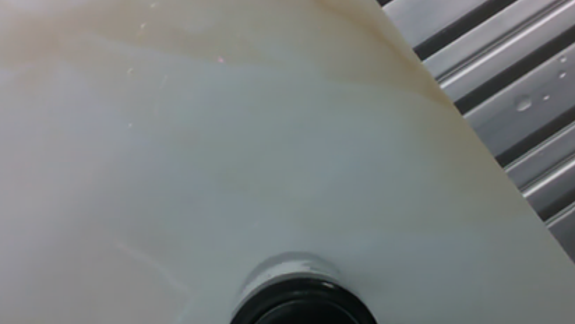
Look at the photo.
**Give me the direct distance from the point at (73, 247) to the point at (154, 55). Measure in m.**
0.12

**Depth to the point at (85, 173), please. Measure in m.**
0.36

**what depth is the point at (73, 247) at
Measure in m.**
0.36

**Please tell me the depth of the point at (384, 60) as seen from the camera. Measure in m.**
0.37

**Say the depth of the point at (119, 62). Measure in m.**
0.36

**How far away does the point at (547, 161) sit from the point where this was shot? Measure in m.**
0.37

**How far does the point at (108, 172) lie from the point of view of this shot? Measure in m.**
0.36

